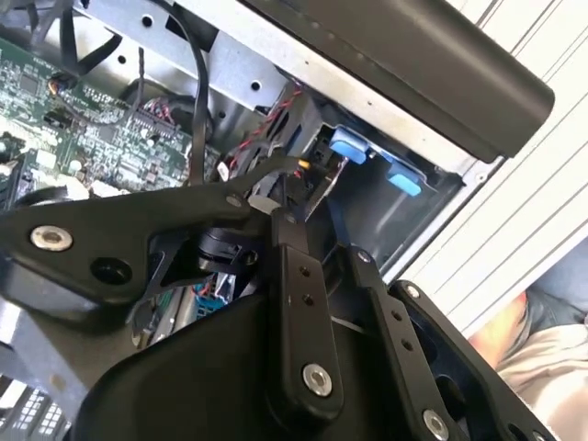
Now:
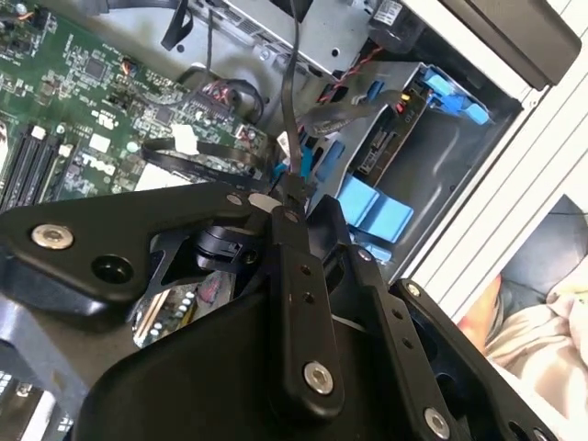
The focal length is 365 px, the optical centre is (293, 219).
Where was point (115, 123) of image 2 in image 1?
[58, 139]
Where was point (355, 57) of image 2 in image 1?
[281, 91]
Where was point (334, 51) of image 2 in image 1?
[255, 85]
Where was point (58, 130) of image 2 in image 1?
[1, 147]
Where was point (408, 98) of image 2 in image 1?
[308, 166]
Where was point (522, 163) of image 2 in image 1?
[544, 187]
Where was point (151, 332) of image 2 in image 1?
hidden
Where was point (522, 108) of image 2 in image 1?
[463, 184]
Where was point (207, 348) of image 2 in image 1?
on the gripper
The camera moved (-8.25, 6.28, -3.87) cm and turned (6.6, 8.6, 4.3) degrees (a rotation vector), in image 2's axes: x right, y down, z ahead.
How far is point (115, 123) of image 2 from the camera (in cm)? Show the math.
Match in image 1: (58, 139)
Lens distortion: small
Corrected for the turn = (58, 139) rotated by (-6.6, -8.6, -4.3) degrees = (-28, 197)
Parallax in x = -28 − 115 = -143 px
Pixels from centre = -28 − 293 = -321 px
Depth = (focal length × move right − pixels from centre × move ahead) / parallax = (365 × (-8.25) − (-321) × (-3.87)) / (-143) = (-3011.25 − 1242.27) / (-143) = -4253.52 / (-143) = 29.7 cm
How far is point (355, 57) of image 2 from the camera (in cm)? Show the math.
Match in image 1: (281, 91)
Lens distortion: small
Corrected for the turn = (281, 91) rotated by (-6.6, -8.6, -4.3) degrees = (219, 138)
Parallax in x = 219 − 355 = -136 px
Pixels from centre = 219 − 293 = -74 px
Depth = (focal length × move right − pixels from centre × move ahead) / parallax = (365 × (-8.25) − (-74) × (-3.87)) / (-136) = (-3011.25 − 286.38) / (-136) = -3297.63 / (-136) = 24.2 cm
